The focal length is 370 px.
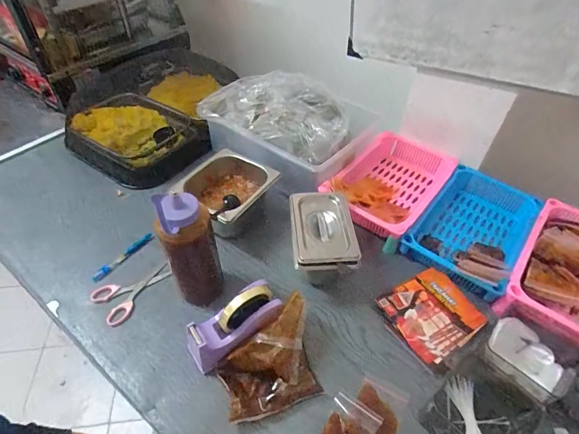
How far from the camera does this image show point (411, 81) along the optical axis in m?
0.82

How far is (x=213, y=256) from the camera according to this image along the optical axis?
2.435 feet

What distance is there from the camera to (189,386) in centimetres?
57.7

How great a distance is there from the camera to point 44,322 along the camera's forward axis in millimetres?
1454

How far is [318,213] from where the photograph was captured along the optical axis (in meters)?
0.70

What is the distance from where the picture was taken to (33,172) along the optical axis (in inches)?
35.14

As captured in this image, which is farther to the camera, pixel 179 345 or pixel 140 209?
pixel 140 209

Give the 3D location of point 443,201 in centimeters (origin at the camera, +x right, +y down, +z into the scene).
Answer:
(35.6, -3.5, 85.1)

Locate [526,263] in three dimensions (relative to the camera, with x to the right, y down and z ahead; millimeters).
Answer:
(436, 86, 678)

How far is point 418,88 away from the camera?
822 millimetres

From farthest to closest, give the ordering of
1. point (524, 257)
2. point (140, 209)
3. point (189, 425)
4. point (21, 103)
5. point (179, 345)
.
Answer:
point (21, 103), point (140, 209), point (524, 257), point (179, 345), point (189, 425)

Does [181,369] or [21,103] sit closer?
[181,369]

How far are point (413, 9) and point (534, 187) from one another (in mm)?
515

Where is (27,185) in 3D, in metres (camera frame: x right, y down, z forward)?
(-0.630, -0.076, 0.886)

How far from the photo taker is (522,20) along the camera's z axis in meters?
0.65

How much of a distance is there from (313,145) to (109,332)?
538 mm

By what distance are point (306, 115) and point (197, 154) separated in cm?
30.8

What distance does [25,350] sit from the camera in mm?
1415

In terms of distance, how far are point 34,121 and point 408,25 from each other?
112.7cm

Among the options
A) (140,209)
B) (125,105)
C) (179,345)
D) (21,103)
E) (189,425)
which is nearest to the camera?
(189,425)

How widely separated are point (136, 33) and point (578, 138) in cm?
132.3

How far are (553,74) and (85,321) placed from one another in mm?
933

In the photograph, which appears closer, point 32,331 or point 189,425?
point 189,425
